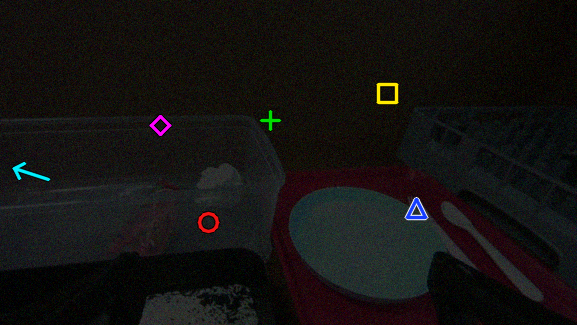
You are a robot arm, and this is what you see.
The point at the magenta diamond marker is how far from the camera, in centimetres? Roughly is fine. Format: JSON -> {"answer_cm": 38}
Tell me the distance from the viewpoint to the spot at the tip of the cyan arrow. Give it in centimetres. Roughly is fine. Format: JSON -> {"answer_cm": 35}
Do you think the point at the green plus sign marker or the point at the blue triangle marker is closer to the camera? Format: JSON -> {"answer": "point at the blue triangle marker"}
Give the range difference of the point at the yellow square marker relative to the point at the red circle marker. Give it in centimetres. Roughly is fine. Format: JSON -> {"answer_cm": 41}
